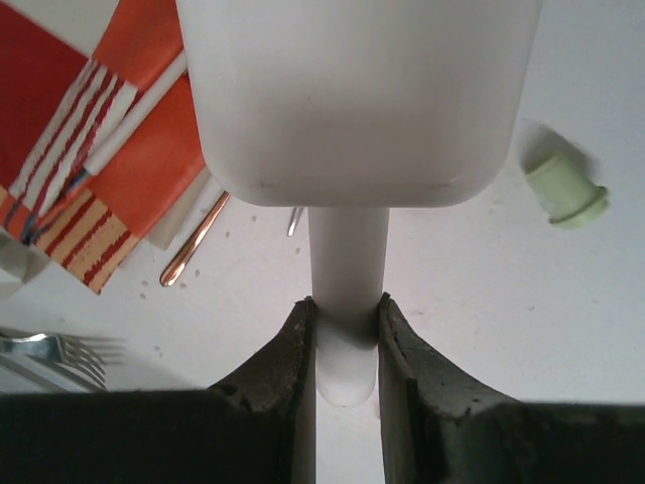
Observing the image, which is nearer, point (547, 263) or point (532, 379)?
point (547, 263)

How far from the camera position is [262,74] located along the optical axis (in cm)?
7.9

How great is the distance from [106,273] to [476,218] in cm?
24.6

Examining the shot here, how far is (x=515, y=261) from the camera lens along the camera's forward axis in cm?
27.6

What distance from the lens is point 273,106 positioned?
8.1cm

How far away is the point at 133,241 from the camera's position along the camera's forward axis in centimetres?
24.6

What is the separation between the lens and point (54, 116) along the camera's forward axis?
0.23m

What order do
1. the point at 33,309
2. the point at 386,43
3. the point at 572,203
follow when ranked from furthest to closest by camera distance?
the point at 33,309, the point at 572,203, the point at 386,43

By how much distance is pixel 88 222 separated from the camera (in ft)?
0.81

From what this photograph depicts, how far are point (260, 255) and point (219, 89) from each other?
201 mm

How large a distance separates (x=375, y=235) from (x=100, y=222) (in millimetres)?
206

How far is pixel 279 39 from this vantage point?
7.6 centimetres

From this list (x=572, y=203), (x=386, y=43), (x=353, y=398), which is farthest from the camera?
(x=572, y=203)

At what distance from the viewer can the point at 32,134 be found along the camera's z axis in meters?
0.23

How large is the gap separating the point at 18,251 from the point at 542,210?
14.13 inches

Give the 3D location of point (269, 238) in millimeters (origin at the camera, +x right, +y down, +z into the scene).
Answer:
(-37, -4, 274)

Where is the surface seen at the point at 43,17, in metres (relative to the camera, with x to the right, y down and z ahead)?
(-0.166, -0.134, 0.232)

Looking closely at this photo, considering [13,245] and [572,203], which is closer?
[572,203]

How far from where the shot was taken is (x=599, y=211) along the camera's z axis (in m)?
0.23

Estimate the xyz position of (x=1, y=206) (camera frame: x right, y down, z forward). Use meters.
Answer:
(-0.189, -0.022, 0.229)

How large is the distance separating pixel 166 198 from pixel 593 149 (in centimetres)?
27.4

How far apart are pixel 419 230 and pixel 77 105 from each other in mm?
222
